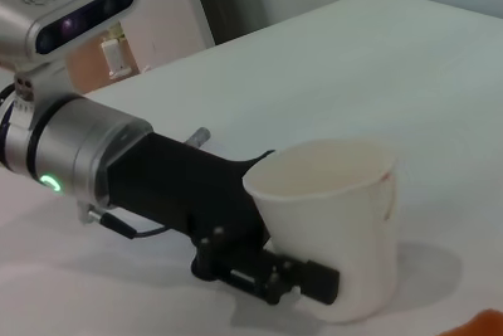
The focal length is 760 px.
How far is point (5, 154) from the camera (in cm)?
45.0
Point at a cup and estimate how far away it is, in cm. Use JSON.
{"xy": [345, 196], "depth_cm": 36.8}
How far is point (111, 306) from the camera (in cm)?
46.4
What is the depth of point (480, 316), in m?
0.39
